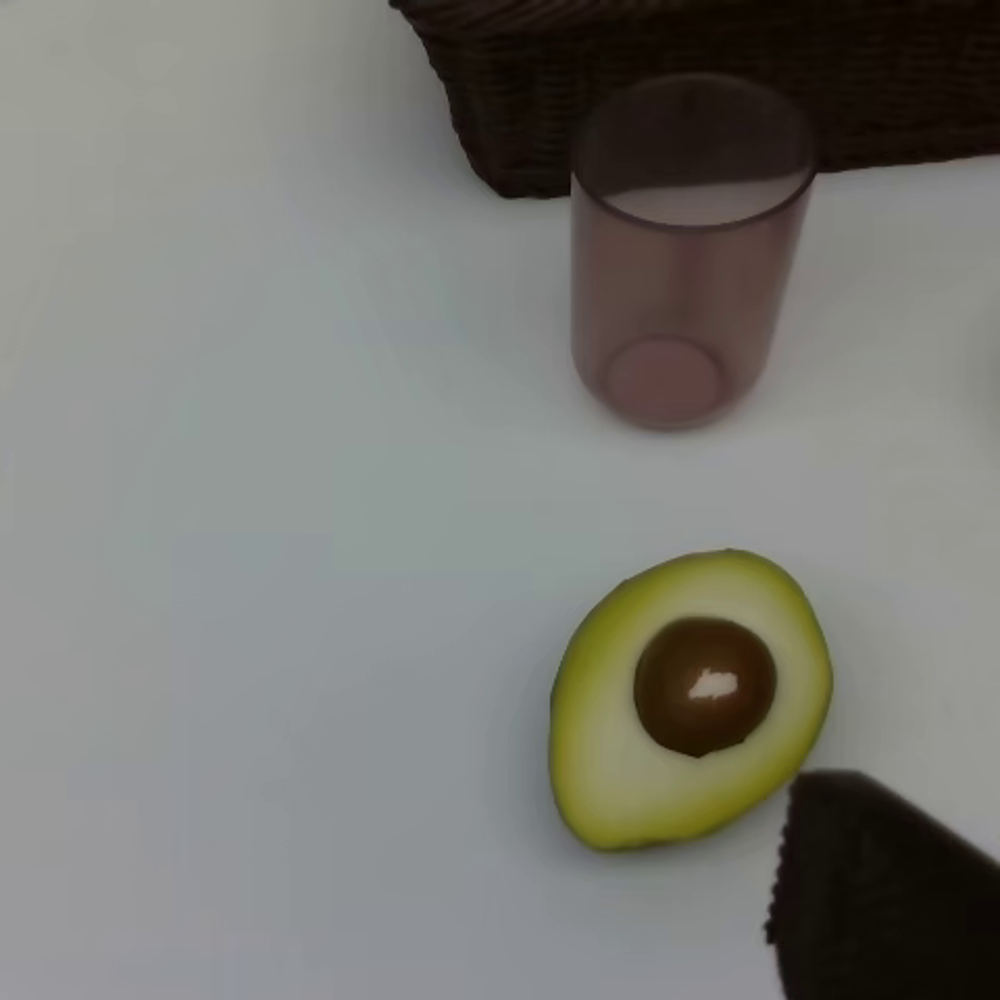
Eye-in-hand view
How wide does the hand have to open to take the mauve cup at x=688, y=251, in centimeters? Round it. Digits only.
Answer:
6
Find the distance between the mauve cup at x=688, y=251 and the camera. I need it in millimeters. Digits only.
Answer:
317
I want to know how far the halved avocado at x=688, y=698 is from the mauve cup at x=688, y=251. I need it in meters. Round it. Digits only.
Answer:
0.11
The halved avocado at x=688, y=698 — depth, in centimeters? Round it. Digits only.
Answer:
29
